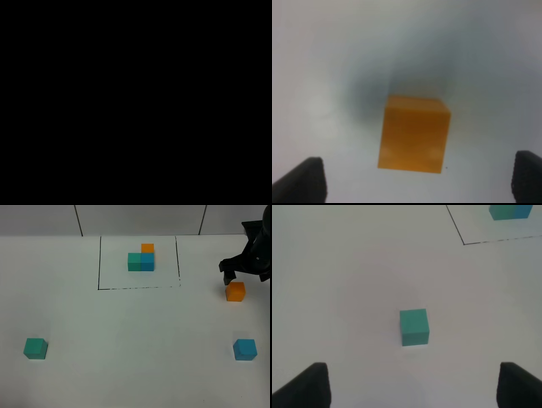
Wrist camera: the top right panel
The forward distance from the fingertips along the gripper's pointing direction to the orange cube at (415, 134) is 3.6 centimeters.
